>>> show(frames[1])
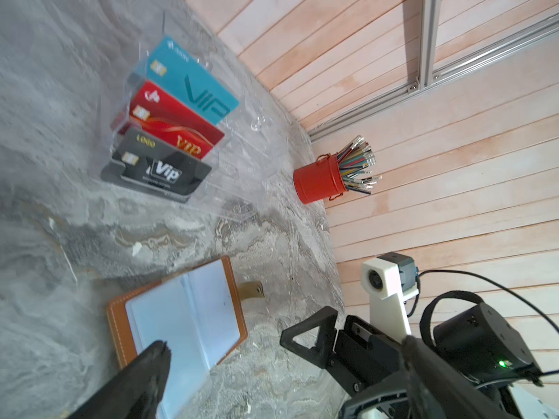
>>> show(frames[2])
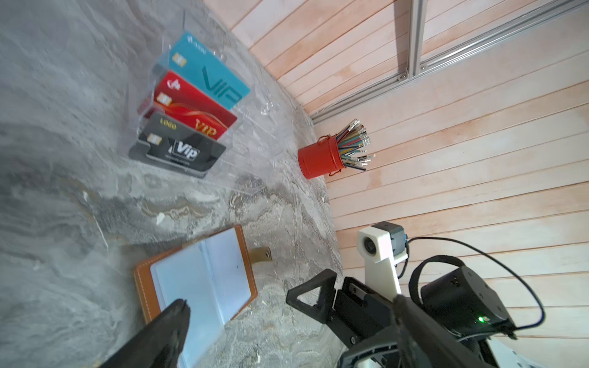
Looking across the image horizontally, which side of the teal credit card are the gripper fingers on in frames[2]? right
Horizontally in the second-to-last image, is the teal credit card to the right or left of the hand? left
